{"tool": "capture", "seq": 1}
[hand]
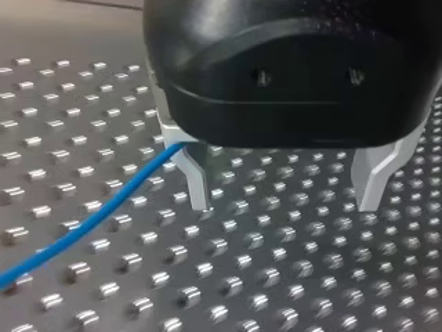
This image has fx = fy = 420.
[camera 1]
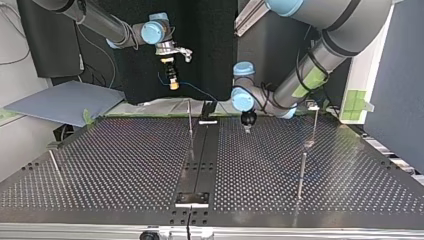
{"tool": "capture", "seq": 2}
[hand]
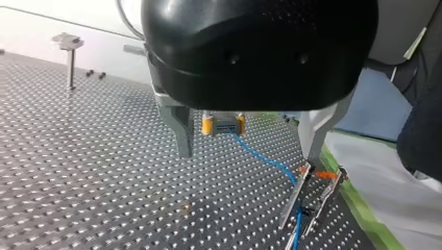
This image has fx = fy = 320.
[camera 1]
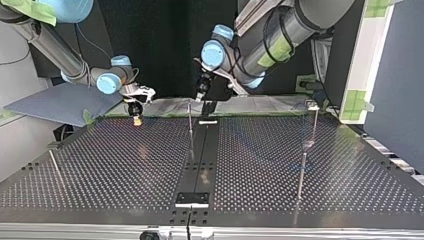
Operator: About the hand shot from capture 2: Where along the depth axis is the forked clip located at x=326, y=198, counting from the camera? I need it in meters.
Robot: 0.247 m from the camera.
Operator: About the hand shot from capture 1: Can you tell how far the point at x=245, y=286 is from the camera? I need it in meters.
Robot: The depth is 0.185 m.
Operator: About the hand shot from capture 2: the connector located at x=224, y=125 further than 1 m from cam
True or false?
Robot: False
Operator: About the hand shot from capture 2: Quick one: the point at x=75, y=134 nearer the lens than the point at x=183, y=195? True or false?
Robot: False
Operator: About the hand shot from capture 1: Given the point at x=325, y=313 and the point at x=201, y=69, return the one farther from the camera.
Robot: the point at x=325, y=313
